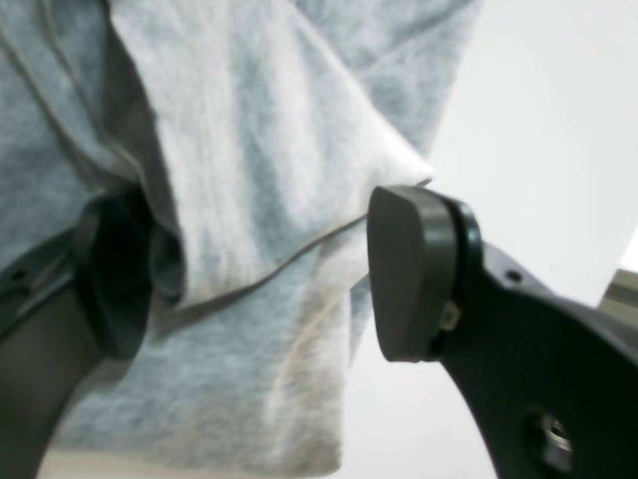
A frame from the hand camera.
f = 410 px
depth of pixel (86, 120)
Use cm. 9.1 cm
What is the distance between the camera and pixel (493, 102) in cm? 15.9 cm
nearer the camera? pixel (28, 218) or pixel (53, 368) pixel (53, 368)
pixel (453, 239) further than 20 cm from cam no
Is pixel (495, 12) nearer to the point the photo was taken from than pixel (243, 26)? no
